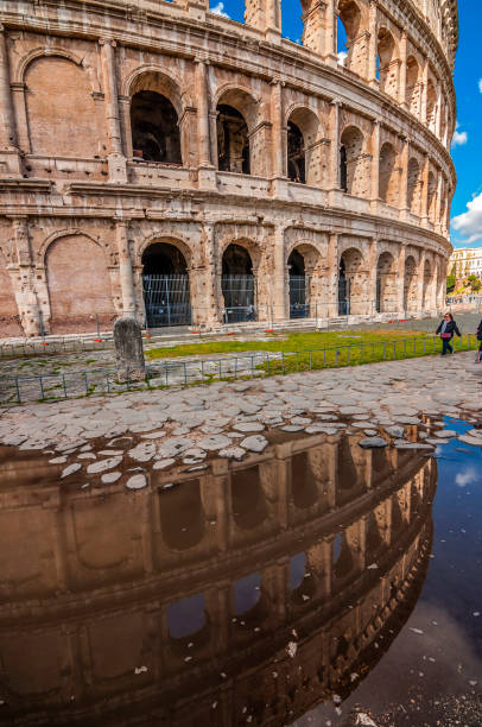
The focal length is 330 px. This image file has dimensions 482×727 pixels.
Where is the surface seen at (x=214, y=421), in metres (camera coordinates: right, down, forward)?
(-0.36, 0.78, 4.51)

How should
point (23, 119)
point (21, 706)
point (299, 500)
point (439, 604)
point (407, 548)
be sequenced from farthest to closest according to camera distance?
point (23, 119)
point (299, 500)
point (407, 548)
point (439, 604)
point (21, 706)

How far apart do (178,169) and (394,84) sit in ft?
51.0

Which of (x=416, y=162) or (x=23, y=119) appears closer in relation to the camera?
(x=23, y=119)

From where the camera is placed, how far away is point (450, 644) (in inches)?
60.6

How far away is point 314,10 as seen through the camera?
15797 millimetres

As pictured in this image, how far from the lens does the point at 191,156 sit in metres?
13.9

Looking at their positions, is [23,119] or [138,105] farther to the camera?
[138,105]

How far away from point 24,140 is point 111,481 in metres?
14.3

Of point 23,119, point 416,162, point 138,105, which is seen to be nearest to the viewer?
point 23,119

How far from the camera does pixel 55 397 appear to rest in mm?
5824

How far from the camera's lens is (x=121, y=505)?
275 cm

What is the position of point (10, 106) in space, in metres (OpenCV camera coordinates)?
(-8.10, -9.02, 11.67)

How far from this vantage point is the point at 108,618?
181 centimetres

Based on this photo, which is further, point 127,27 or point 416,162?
point 416,162

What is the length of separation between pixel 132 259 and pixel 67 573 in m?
12.8

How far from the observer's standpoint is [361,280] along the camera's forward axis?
62.2 feet

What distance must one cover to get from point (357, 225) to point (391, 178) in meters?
5.78

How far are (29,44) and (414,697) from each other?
18096 millimetres

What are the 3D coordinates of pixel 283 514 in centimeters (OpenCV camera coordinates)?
(33, 118, 259)

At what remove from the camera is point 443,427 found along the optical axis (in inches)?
159

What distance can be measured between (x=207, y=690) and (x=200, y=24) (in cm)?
1874

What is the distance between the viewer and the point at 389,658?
1504mm
